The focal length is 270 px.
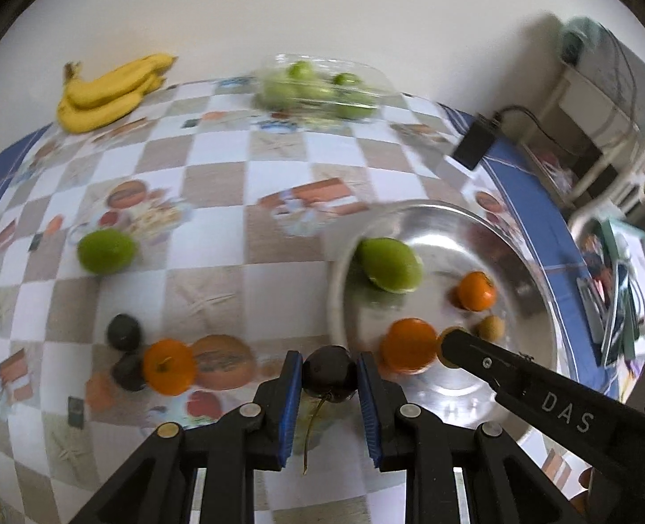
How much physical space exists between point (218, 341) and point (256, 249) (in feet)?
0.268

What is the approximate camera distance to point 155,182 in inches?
9.43

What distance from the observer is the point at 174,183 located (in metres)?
0.242

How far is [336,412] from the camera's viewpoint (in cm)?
16.7

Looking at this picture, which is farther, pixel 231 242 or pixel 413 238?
pixel 413 238

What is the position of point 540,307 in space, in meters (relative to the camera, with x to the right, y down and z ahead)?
(0.227, 0.041, 0.215)

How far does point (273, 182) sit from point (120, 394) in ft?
0.760

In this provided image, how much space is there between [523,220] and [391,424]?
40.0 cm

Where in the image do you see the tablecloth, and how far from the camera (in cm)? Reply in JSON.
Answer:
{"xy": [215, 187], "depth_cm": 24.7}

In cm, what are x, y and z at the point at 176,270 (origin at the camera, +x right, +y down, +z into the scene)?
(-11.8, 0.4, 20.0)

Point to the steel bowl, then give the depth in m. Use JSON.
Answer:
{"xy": [510, 270], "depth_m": 0.243}

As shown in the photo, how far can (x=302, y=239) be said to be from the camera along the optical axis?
0.234m

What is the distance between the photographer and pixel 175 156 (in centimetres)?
26.2

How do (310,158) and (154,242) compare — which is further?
(310,158)

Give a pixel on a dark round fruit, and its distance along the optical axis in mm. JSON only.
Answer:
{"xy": [329, 374], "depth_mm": 115}

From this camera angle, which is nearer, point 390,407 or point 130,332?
point 390,407

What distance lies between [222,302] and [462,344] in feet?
0.543

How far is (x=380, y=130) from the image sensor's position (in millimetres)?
353

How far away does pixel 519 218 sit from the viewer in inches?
12.99

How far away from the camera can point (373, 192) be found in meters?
0.281
